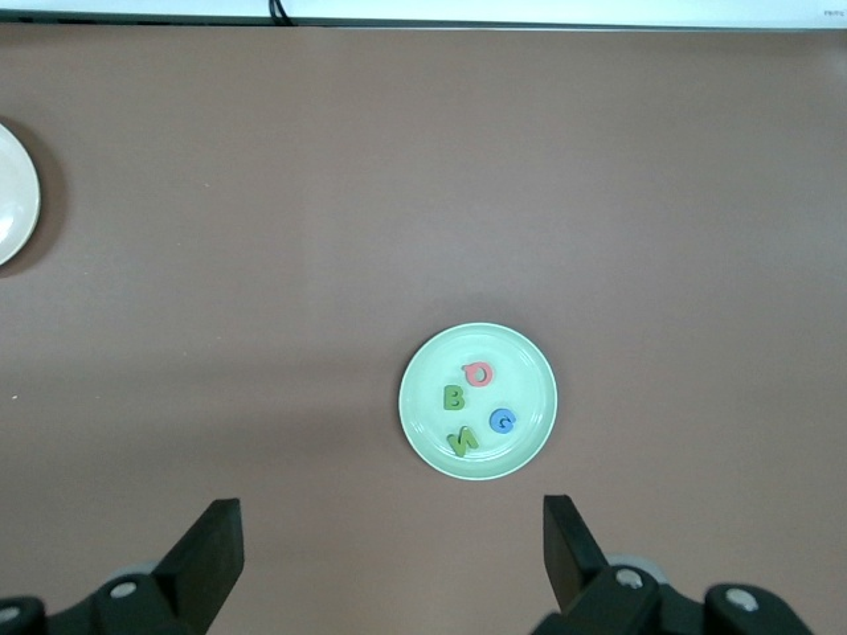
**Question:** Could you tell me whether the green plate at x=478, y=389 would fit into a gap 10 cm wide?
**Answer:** nope

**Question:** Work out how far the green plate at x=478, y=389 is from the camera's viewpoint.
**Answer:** 65.5 cm

